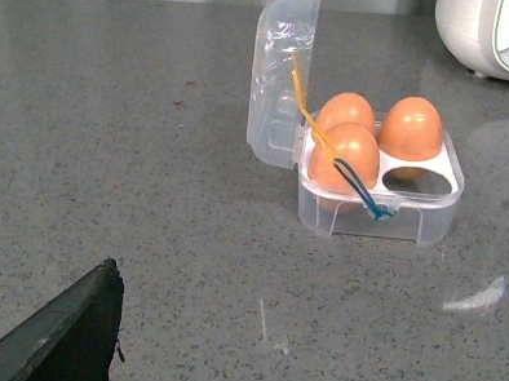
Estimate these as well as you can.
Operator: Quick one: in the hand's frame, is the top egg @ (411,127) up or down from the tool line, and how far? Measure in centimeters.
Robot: down: 7.1 centimeters
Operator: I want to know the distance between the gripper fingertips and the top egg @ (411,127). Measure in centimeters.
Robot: 24.4 centimeters
